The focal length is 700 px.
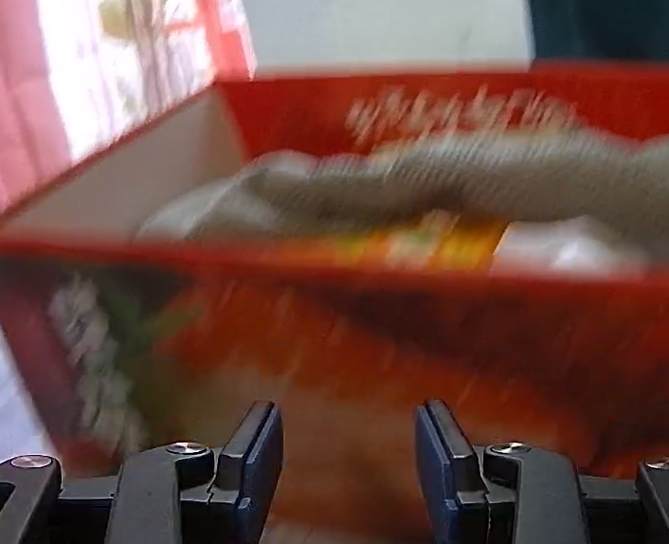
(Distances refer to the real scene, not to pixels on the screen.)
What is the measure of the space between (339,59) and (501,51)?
476 millimetres

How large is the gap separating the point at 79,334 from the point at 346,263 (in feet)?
0.40

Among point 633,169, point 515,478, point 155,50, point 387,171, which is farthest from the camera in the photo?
point 155,50

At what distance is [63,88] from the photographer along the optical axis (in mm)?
750

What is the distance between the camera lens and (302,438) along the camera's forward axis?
242 millimetres

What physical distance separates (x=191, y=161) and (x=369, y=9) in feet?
5.50

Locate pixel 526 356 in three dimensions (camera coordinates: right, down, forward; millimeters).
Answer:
(53, 24, 191)

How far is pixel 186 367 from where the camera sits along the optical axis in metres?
0.24

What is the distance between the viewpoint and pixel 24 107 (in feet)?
2.30

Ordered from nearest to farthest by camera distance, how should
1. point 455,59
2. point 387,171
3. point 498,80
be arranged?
point 387,171 < point 498,80 < point 455,59

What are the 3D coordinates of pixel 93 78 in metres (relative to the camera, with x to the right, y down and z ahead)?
(-0.288, -0.229, 0.787)

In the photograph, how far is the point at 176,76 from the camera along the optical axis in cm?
91.8

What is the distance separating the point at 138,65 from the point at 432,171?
0.68 meters

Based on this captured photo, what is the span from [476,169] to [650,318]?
0.349ft

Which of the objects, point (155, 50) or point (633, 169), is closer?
point (633, 169)

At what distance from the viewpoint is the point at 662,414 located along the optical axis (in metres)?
0.18

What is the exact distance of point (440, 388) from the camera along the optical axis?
0.681ft

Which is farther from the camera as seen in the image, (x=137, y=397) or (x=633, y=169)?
(x=137, y=397)

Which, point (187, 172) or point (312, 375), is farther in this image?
point (187, 172)

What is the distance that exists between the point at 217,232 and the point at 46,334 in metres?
0.10

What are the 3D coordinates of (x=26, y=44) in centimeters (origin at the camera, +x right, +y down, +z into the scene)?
(-33.4, -24.3, 68.5)

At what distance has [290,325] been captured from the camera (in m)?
0.22

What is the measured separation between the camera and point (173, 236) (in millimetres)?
335
